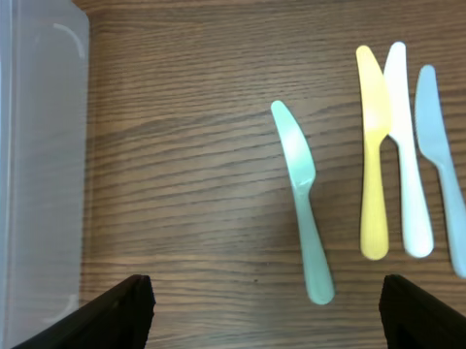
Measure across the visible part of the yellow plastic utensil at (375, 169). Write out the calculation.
Real span ~ 16.8 cm
Edges: (373, 54), (377, 259)
Span in pixels = sqrt((377 - 373)**2 + (259 - 54)**2) = 205 px
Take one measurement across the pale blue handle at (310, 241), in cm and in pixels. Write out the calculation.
Real span ~ 9.4 cm
Edges: (301, 193), (323, 303)
Span in pixels = sqrt((323 - 301)**2 + (303 - 193)**2) = 112 px
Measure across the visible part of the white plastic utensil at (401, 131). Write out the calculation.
Real span ~ 17.2 cm
Edges: (390, 49), (420, 257)
Span in pixels = sqrt((420 - 390)**2 + (257 - 49)**2) = 210 px
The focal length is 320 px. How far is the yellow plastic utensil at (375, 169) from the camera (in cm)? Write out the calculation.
Distance = focal length * real span / span in pixels = 320 * 16.8 / 205 = 26.2 cm
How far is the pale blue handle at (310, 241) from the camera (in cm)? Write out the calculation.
Distance = focal length * real span / span in pixels = 320 * 9.4 / 112 = 26.9 cm
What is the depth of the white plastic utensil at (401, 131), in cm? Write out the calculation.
Distance = focal length * real span / span in pixels = 320 * 17.2 / 210 = 26.2 cm
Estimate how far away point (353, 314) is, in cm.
26.6
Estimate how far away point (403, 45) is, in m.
0.255
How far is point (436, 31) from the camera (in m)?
0.253
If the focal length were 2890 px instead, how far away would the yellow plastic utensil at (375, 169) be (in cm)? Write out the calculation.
Distance = focal length * real span / span in pixels = 2890 * 16.8 / 205 = 236.8 cm
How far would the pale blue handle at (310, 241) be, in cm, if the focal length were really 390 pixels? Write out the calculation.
Distance = focal length * real span / span in pixels = 390 * 9.4 / 112 = 32.7 cm
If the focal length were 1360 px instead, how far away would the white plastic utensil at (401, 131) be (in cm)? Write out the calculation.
Distance = focal length * real span / span in pixels = 1360 * 17.2 / 210 = 111.4 cm
